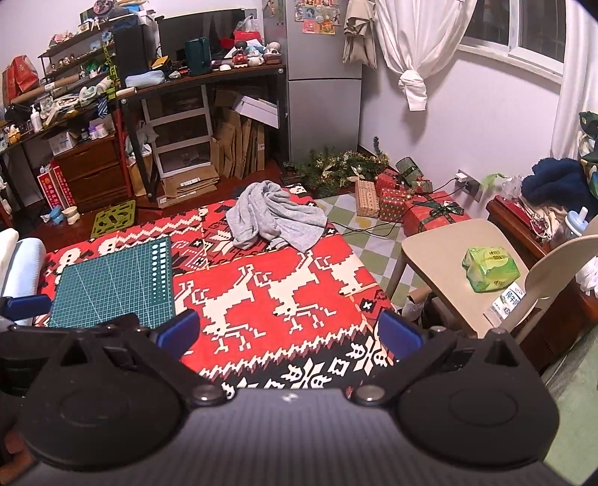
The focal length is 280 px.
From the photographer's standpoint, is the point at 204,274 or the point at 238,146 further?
the point at 238,146

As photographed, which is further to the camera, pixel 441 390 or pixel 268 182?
pixel 268 182

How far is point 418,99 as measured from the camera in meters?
1.167

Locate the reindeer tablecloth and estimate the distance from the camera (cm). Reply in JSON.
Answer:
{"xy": [299, 321], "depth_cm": 43.3}

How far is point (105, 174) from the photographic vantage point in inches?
61.01

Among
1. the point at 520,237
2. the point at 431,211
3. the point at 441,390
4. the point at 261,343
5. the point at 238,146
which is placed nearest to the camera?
the point at 441,390

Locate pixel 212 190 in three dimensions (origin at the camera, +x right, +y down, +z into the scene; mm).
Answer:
(-498, -350, 1738)

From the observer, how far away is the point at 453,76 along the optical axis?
38.80 inches

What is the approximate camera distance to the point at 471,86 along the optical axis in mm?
922

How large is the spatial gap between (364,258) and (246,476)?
1242 mm

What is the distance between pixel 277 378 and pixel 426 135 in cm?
146.9

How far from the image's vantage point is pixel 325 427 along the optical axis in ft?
0.150

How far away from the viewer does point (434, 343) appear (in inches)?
2.98

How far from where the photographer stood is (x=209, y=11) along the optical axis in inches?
54.34

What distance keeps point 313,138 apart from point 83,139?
5.343 ft

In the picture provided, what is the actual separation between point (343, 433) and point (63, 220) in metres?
2.346

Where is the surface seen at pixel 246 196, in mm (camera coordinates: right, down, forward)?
(-96, -107, 617)

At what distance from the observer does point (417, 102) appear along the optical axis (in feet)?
3.859
